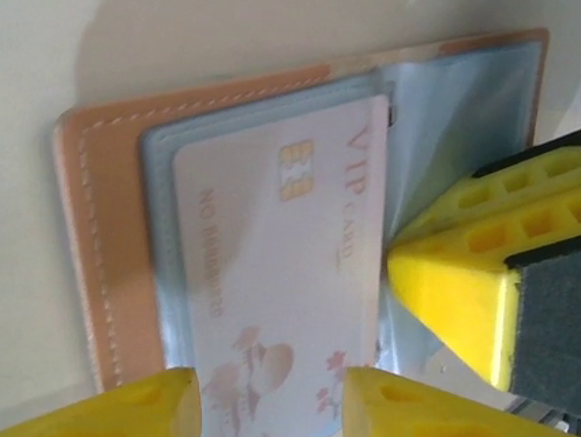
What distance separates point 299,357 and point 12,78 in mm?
89

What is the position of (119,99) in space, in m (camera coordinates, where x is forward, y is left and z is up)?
(0.086, 0.028, 0.020)

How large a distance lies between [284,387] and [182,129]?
0.07 metres

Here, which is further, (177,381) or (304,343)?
(304,343)

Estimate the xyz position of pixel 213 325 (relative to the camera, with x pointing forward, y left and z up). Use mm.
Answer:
(109, 16, -22)

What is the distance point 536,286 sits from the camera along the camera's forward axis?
120 mm

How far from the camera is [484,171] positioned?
16.1 centimetres

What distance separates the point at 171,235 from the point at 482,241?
3.21 inches

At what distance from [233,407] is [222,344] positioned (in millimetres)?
19

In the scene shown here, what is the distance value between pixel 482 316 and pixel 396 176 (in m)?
0.04

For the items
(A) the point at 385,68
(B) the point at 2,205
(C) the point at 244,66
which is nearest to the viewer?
(B) the point at 2,205

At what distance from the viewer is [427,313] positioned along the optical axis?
0.14 metres

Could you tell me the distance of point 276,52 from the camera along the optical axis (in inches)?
4.18

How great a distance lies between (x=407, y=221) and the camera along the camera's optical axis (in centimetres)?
15.4

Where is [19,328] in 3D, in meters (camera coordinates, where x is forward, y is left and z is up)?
(0.088, 0.045, -0.018)

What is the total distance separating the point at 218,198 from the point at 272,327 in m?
0.04

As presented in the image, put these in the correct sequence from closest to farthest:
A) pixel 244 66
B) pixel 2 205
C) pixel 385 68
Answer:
pixel 2 205, pixel 244 66, pixel 385 68

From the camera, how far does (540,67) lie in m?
0.18

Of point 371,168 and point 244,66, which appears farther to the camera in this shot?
point 371,168

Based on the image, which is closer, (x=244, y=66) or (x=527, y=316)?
(x=244, y=66)

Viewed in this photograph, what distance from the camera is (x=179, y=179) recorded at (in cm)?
9.3

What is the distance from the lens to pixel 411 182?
0.15 metres

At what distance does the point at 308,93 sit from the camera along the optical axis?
107 mm
